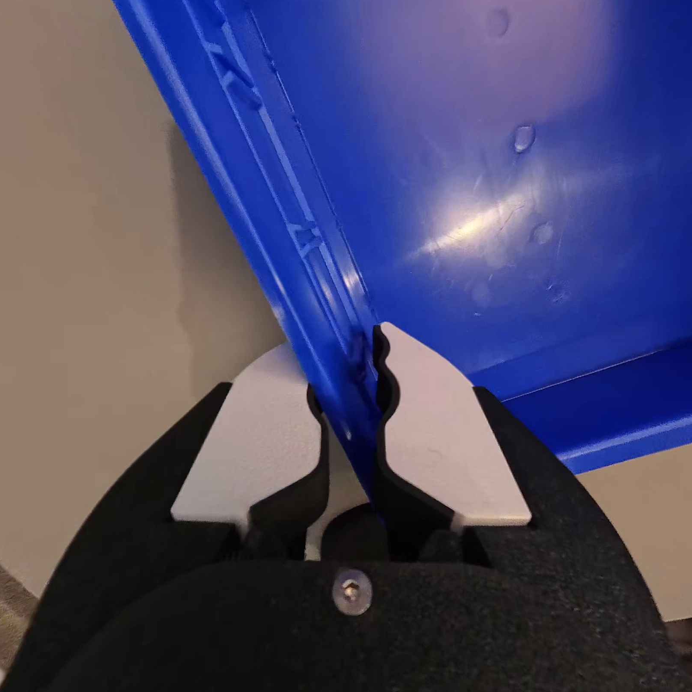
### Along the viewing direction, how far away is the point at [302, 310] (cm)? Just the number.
9.5

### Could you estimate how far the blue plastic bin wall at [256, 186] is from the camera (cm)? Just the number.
9.2

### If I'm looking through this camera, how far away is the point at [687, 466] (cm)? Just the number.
21.4

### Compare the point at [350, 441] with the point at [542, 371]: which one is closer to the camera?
point at [350, 441]

